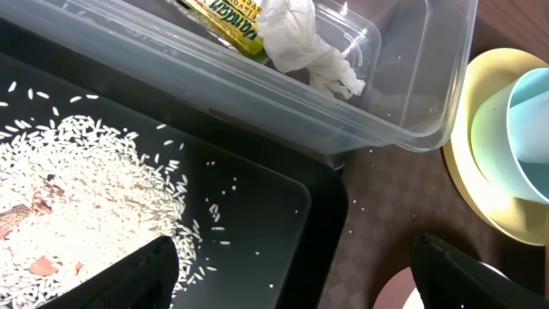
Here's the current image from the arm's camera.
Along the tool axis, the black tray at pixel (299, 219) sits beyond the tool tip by 9.7cm.
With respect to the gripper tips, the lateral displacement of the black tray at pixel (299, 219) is 0.6cm right.
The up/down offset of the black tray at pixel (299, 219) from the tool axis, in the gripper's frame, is 6.9cm down.
